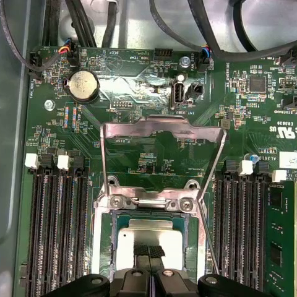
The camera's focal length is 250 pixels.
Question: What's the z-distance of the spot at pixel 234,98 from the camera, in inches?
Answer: That's 7.0 in.

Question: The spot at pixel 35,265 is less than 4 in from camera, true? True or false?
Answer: false

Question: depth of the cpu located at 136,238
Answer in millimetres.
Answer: Maybe 157 mm.

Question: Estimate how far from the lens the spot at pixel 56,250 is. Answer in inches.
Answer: Its depth is about 6.3 in.

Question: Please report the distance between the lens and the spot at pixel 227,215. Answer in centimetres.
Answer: The spot at pixel 227,215 sits about 16.7 cm away.

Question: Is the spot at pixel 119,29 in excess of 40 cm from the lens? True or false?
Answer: false

